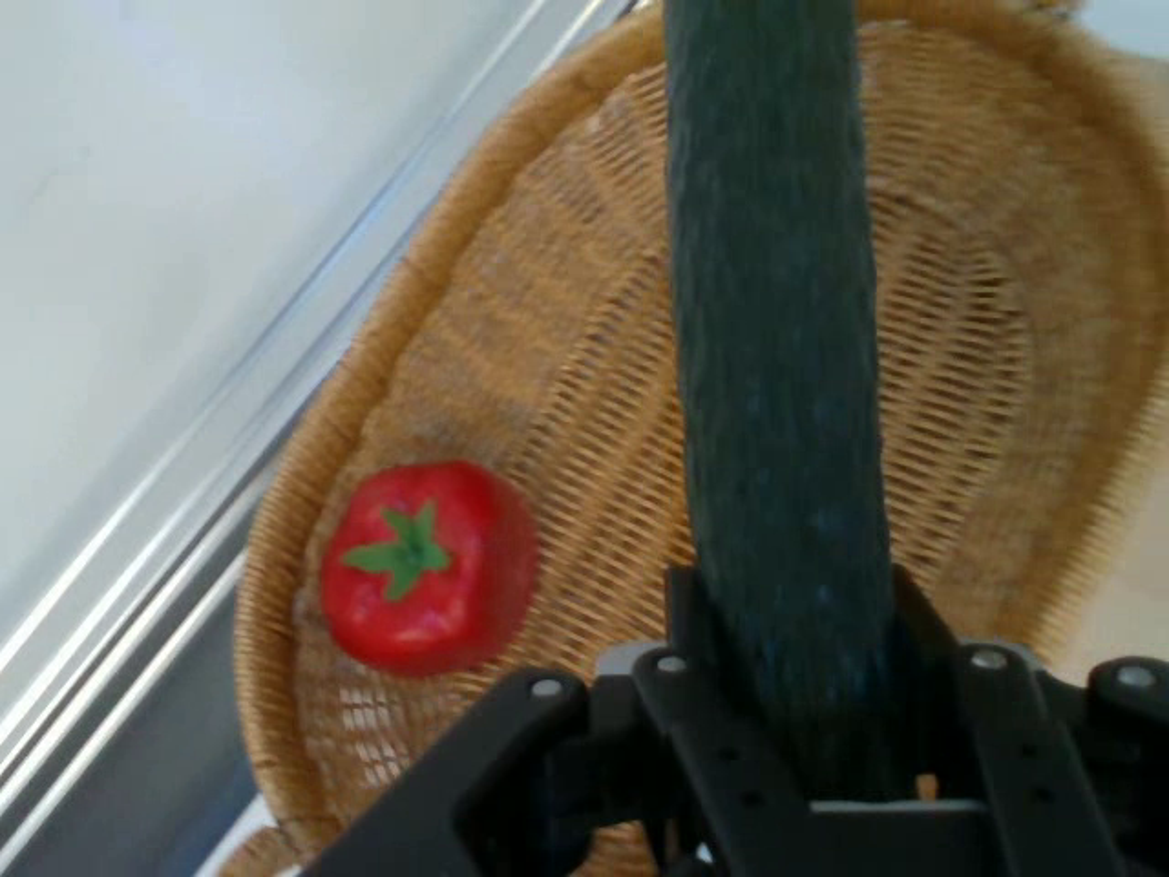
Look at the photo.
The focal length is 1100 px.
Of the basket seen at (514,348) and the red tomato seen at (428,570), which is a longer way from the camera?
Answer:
basket
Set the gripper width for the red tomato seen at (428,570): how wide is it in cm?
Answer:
7.6
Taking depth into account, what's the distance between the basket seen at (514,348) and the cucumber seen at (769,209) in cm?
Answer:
30.1
